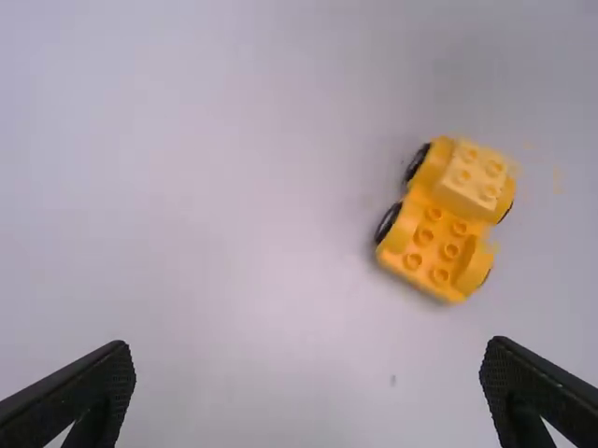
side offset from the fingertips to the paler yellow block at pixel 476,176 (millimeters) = 91 right
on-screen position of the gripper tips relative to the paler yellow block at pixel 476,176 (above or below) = below
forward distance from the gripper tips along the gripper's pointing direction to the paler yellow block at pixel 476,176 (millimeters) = 118
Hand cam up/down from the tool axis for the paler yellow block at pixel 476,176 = up
